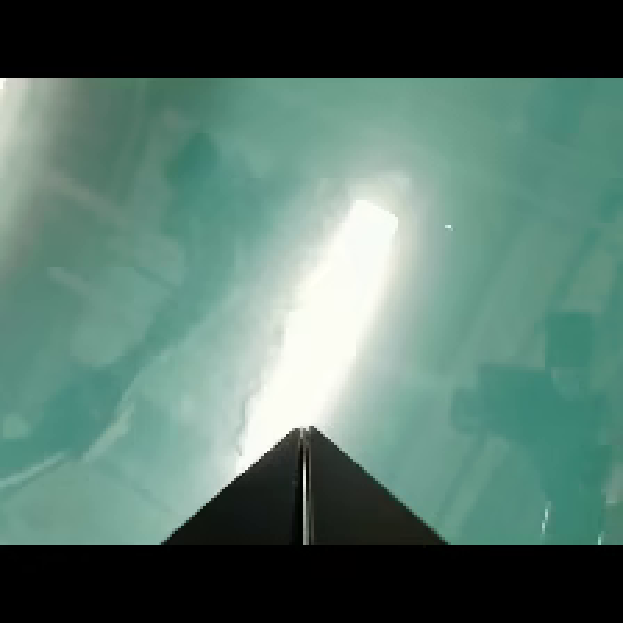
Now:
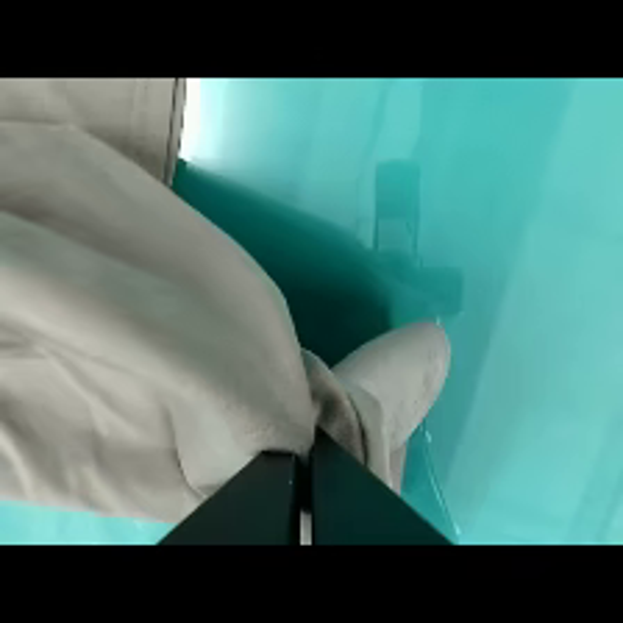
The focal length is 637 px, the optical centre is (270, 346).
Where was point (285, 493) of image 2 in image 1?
on the gripper
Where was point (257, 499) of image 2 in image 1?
on the gripper
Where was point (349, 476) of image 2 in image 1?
on the gripper
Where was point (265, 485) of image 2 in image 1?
on the gripper
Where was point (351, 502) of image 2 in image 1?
on the gripper
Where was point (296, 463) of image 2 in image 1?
on the gripper
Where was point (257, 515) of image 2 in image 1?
on the gripper
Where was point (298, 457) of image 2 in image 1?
on the gripper
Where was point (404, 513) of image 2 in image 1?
on the gripper
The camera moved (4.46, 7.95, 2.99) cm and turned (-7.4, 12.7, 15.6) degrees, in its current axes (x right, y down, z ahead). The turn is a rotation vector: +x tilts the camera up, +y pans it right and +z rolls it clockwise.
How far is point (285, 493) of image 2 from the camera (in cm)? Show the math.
Match in image 1: it moves with the camera, so can't triangulate
Estimated depth ≈ 12.7 cm
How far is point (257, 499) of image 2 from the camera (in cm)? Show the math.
Match in image 1: it moves with the camera, so can't triangulate
Estimated depth ≈ 12.2 cm
